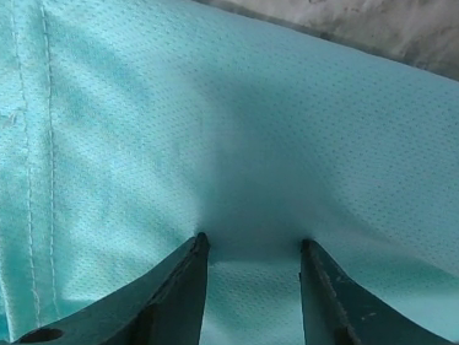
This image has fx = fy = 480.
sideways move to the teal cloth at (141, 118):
3 cm left
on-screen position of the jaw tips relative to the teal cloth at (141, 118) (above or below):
below
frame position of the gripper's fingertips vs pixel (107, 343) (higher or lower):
higher
